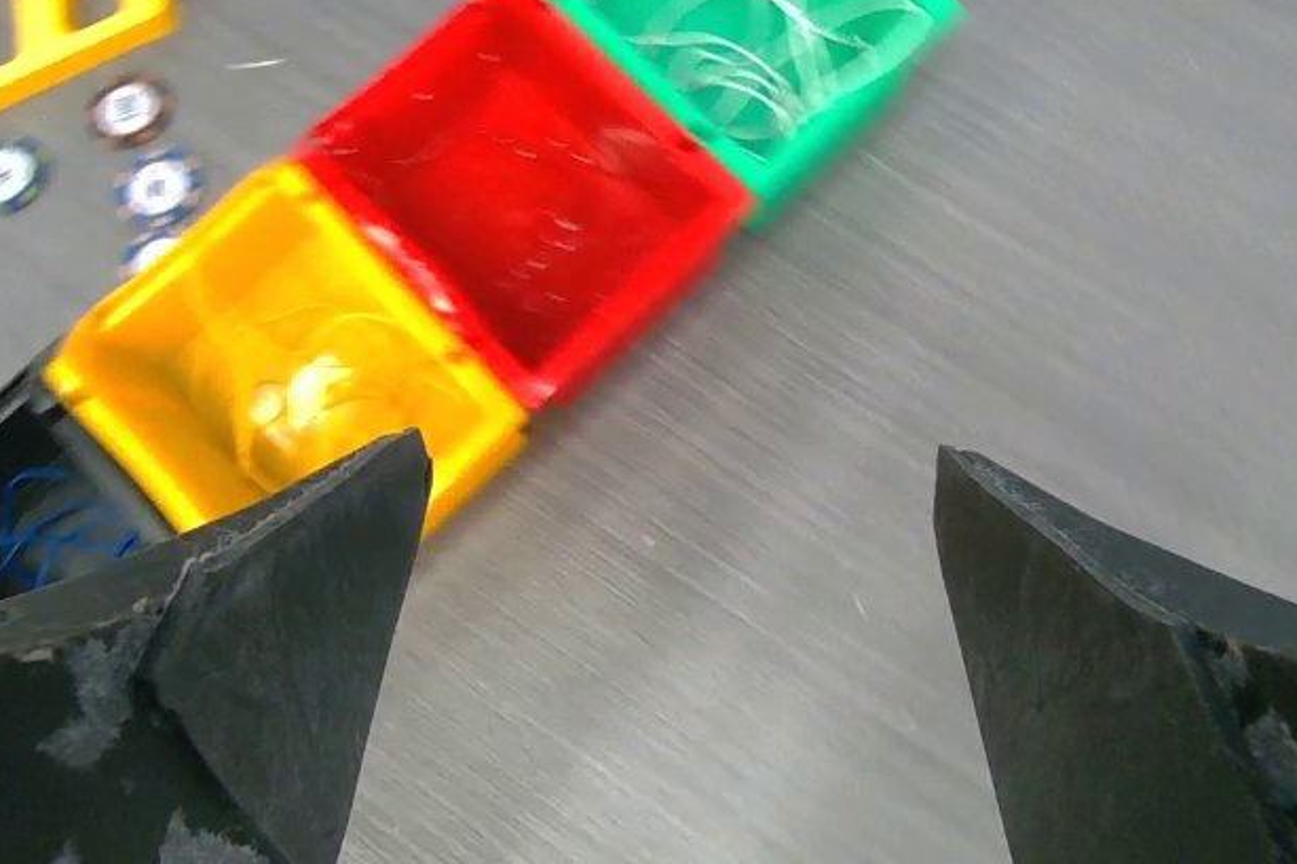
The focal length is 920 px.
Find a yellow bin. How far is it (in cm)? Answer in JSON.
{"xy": [262, 355], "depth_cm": 42.0}
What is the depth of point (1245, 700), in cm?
6.7
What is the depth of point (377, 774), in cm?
38.3
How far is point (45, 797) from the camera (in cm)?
6.4
